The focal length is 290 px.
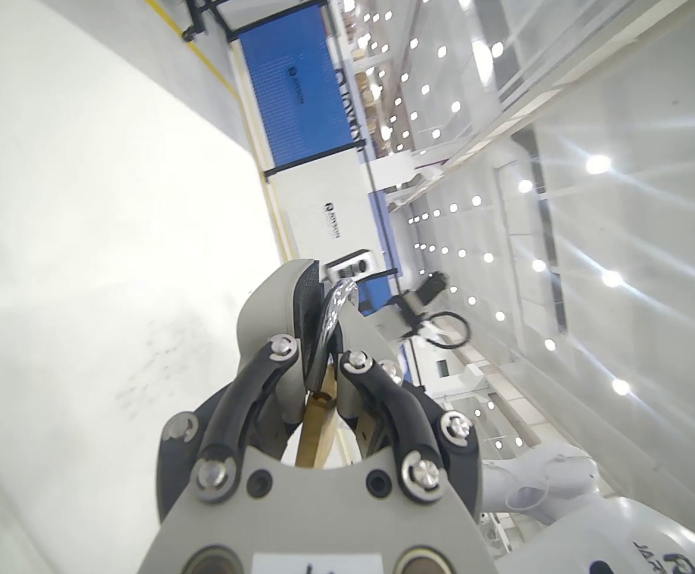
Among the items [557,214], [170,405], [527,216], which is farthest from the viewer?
[527,216]

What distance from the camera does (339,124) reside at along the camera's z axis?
2.902m

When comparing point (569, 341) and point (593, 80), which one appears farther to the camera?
point (569, 341)

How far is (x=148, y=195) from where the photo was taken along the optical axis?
287 millimetres

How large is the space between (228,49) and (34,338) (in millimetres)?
3645

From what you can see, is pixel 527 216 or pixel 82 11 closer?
pixel 82 11

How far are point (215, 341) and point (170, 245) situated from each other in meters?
0.132

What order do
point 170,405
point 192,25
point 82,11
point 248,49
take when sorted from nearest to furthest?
point 170,405
point 82,11
point 192,25
point 248,49

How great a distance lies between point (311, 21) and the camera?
270.6 cm

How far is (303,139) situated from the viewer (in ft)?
9.689

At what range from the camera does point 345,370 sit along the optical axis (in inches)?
3.48

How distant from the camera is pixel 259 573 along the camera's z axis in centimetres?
4.5

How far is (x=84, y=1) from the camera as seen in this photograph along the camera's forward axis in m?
0.966

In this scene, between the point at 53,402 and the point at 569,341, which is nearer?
the point at 53,402

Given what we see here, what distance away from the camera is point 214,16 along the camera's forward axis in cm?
241.5

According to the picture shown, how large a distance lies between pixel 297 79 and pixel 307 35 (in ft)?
1.430

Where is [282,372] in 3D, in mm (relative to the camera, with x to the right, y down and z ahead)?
(-20, 26, 84)

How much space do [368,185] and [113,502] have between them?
10.170 feet

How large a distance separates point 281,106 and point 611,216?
13.457 ft

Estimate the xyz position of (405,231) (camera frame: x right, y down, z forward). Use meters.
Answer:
(1.333, -1.282, 6.696)

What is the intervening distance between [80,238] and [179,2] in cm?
278.1

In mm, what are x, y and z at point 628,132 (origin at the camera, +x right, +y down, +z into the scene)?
(3131, -1708, 3081)

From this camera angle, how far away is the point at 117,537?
177mm
